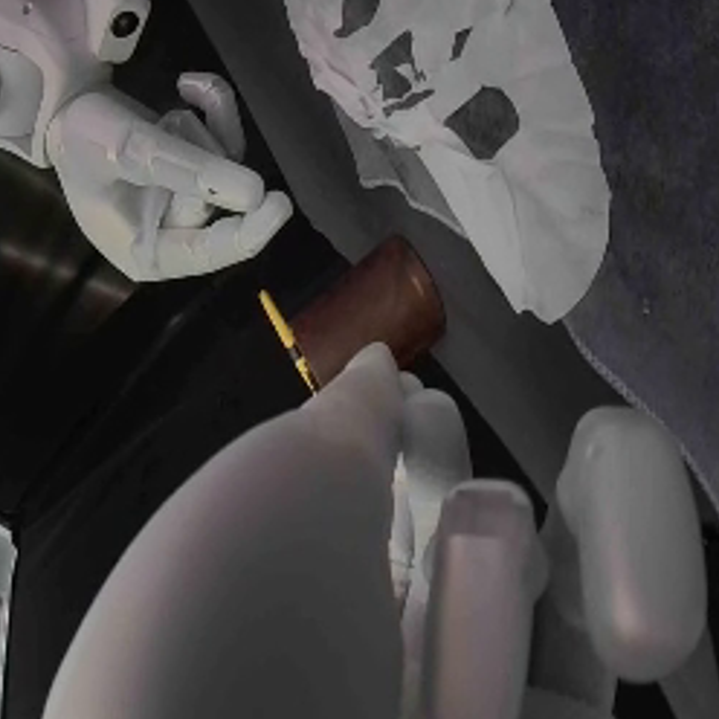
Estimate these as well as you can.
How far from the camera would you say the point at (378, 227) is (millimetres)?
roughly 366 mm
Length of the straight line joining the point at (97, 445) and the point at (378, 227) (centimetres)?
roughly 124.0 cm
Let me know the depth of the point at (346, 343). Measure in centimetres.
roughly 30.7 cm
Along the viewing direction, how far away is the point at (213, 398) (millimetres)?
roughly 1042 mm
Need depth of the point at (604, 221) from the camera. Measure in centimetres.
roughly 12.0 cm
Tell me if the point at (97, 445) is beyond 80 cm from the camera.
yep
